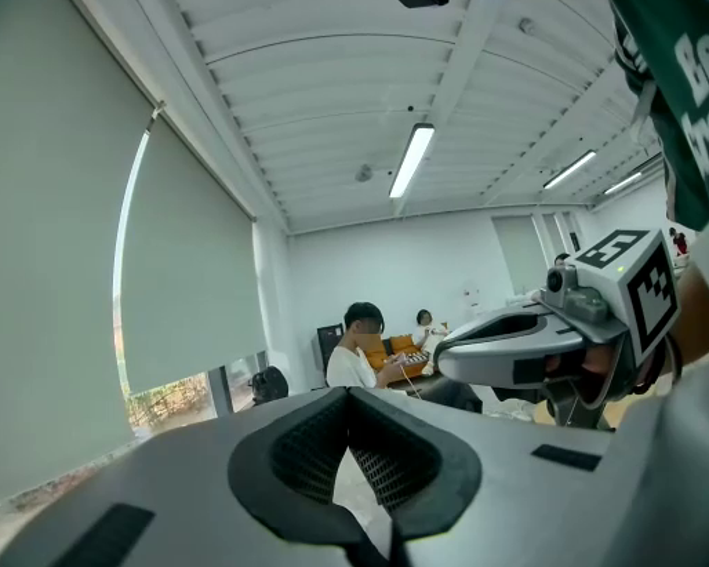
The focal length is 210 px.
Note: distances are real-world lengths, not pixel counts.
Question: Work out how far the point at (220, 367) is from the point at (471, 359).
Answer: 185.9cm

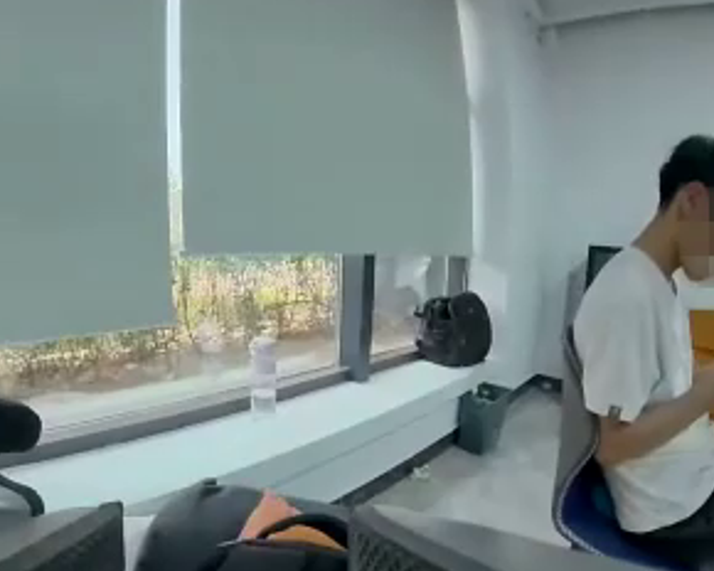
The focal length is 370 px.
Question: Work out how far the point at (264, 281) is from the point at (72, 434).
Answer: 91.1cm

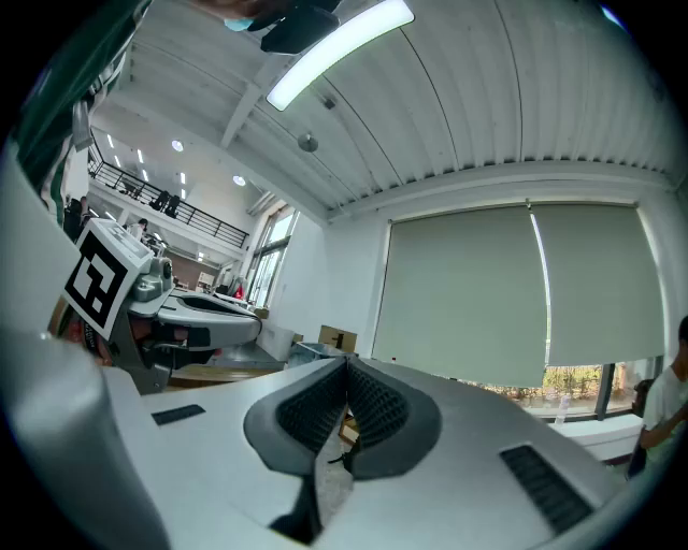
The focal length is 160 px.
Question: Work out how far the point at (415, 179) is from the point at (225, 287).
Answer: 661.1cm

